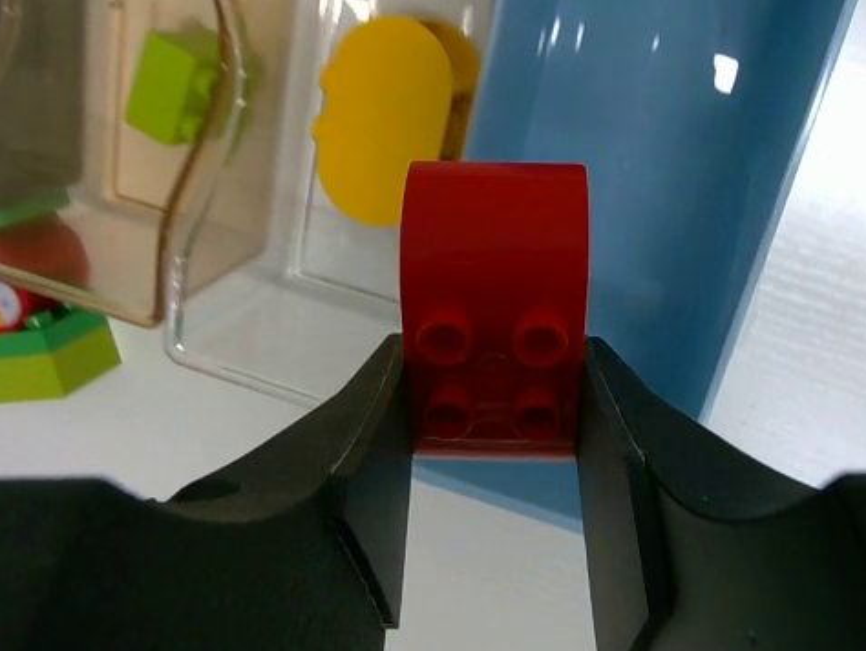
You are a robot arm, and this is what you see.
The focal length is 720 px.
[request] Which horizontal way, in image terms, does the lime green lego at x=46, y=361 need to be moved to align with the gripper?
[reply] right
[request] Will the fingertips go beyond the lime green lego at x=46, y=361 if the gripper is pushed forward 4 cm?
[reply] no
